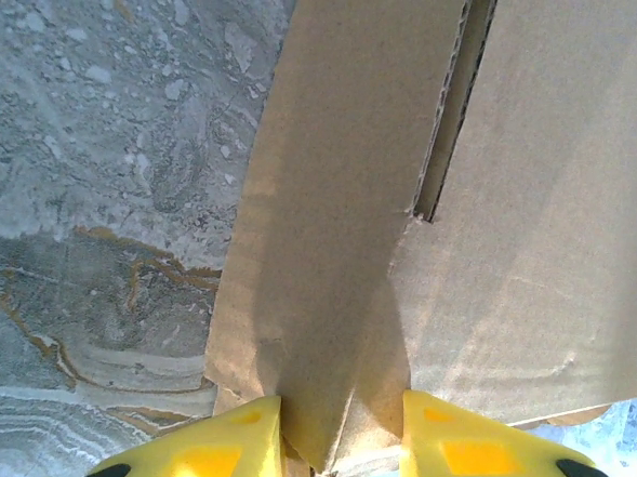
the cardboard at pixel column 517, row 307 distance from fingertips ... 6 centimeters
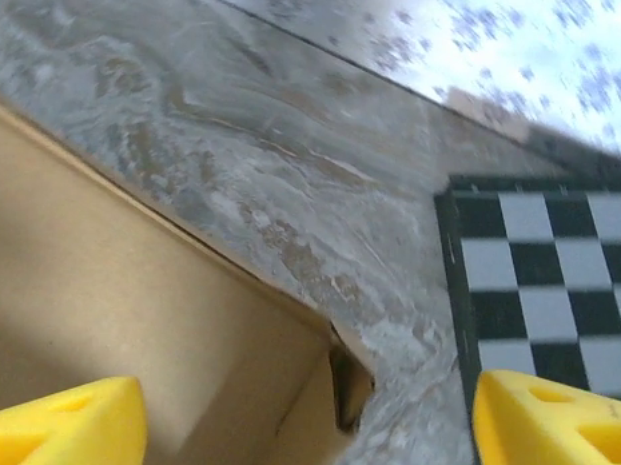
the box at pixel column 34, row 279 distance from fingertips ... 16 centimeters
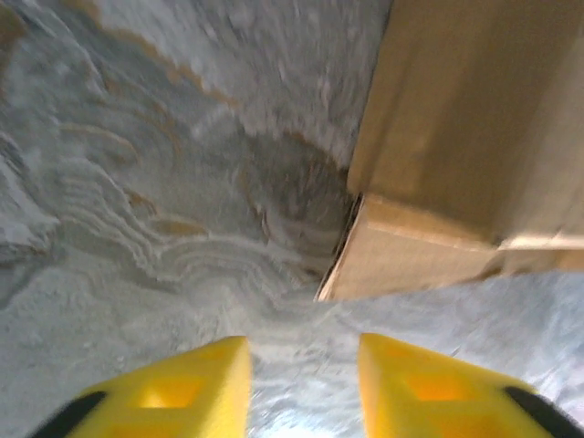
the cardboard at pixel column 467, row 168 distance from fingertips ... 7 centimeters
